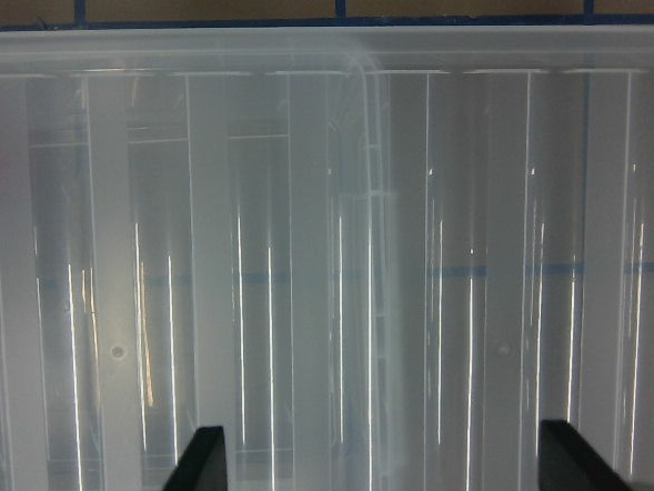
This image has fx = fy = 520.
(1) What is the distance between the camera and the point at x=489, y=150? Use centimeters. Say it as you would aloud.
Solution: Fifty centimetres.
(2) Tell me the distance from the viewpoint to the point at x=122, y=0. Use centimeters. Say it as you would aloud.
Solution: Forty-eight centimetres.
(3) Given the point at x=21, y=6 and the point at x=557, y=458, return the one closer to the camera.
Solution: The point at x=557, y=458.
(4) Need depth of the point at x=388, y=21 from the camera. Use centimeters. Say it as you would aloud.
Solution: Forty-nine centimetres.
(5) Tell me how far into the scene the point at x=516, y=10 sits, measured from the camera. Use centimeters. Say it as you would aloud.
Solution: Forty-nine centimetres.
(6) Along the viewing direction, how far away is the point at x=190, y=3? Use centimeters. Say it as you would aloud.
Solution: Forty-eight centimetres.
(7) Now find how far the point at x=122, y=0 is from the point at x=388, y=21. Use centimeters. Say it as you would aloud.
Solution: Twenty-five centimetres.
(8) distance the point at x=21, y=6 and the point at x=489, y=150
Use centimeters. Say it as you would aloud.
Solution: Forty-five centimetres.
